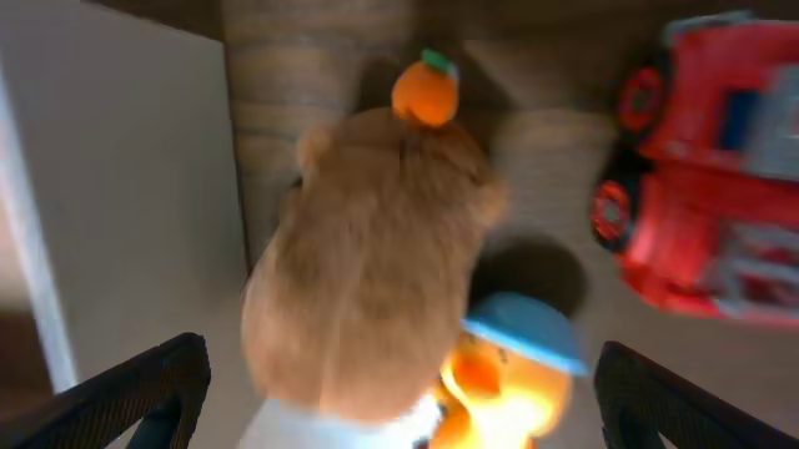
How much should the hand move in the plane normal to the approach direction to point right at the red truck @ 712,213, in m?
Move 0.094 meters right and 0.024 meters up.
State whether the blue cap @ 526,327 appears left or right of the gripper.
Confirmed: right.
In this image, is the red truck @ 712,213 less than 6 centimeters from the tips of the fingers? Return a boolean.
false
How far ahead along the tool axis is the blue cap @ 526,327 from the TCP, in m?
0.051 meters forward.
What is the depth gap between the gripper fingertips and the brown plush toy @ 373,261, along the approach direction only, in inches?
Something like 1.1 inches.
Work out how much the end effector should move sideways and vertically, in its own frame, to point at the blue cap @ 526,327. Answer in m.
It's 0.049 meters right and 0.028 meters down.
